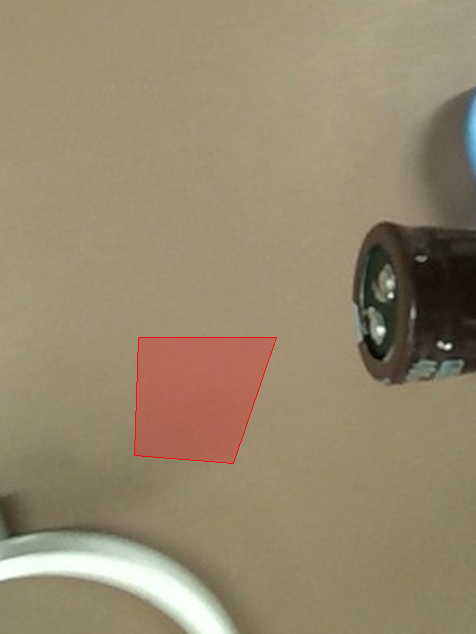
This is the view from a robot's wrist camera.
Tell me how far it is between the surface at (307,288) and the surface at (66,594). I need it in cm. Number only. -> 16.4
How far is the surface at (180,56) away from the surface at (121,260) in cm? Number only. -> 9.2
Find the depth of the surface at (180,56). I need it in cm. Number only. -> 34.7
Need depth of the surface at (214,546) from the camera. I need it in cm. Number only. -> 36.1
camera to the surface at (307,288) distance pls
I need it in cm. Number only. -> 36.0
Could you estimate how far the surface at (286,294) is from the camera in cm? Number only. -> 35.9
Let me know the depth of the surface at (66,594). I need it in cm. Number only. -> 35.4
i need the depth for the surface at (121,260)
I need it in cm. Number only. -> 34.9
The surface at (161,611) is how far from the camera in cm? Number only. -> 35.9
